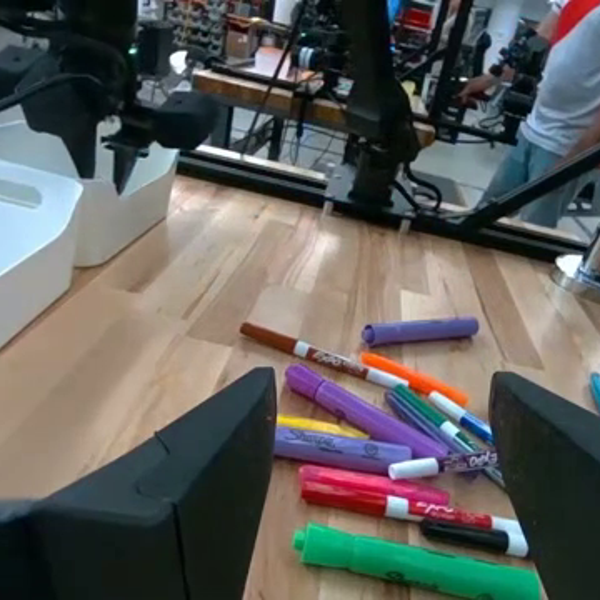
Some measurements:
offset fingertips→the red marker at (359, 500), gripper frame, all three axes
3 mm left, 142 mm down, 139 mm forward
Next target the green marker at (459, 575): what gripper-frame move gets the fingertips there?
44 mm right, 152 mm down, 99 mm forward
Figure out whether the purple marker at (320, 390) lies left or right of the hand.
left
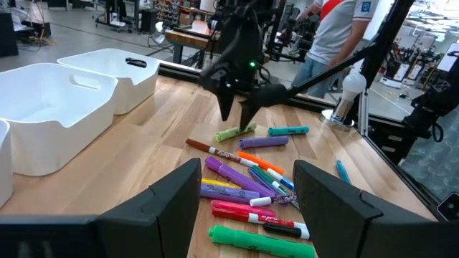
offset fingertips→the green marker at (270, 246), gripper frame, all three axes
33 mm right, 151 mm down, 99 mm forward
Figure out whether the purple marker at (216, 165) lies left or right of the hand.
left
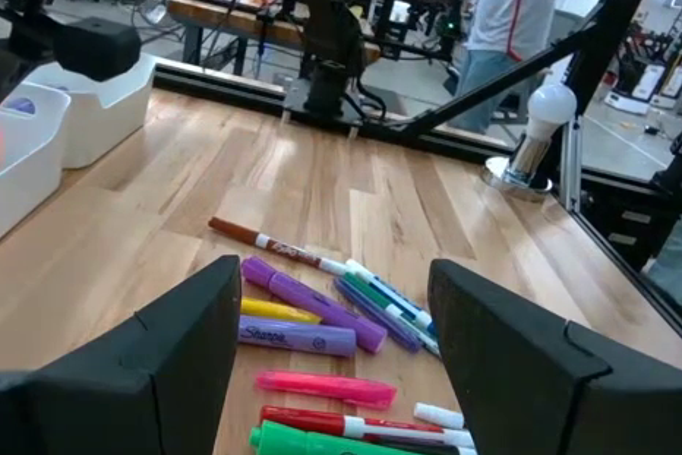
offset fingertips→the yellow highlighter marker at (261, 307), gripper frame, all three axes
39 mm left, 130 mm down, 192 mm forward
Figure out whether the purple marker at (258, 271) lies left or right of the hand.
left
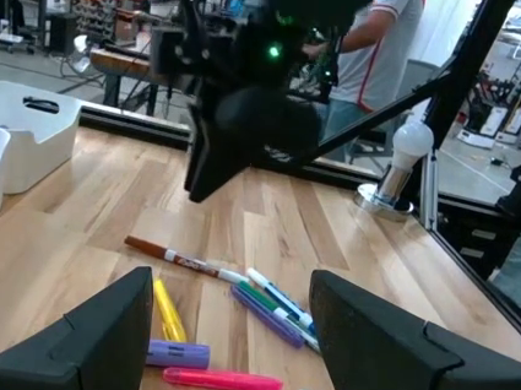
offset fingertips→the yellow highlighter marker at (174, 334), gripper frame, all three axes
34 mm left, 137 mm down, 170 mm forward
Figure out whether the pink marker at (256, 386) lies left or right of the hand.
right
